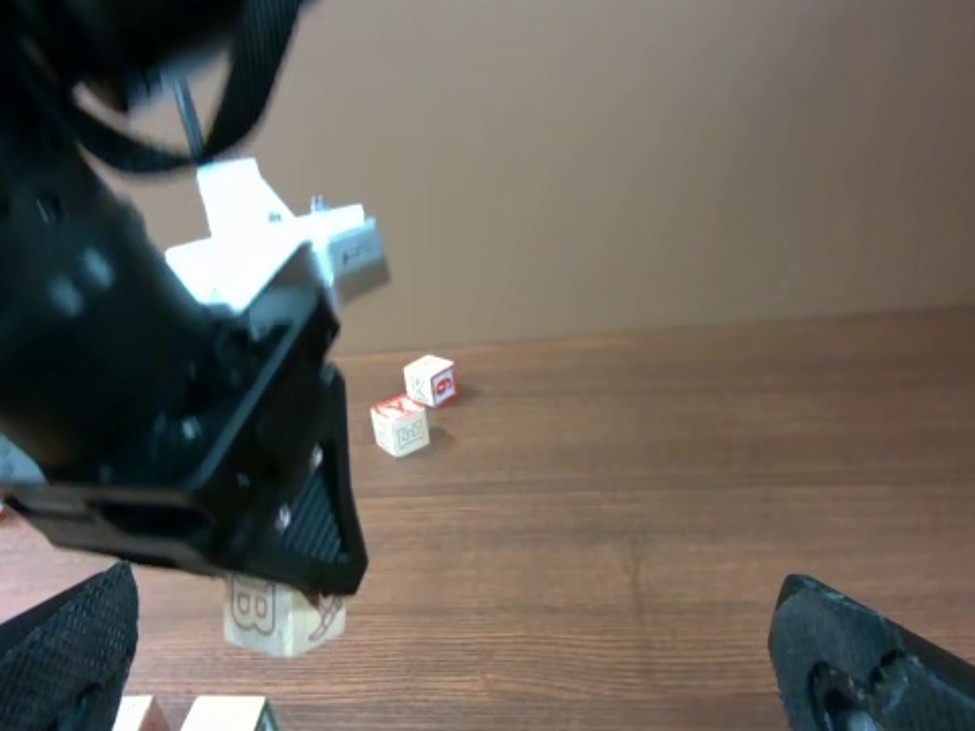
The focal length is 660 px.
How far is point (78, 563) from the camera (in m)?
0.401
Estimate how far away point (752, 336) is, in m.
0.582
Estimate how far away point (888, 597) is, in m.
0.311
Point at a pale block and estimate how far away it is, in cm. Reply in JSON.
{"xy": [401, 423], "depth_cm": 46.5}
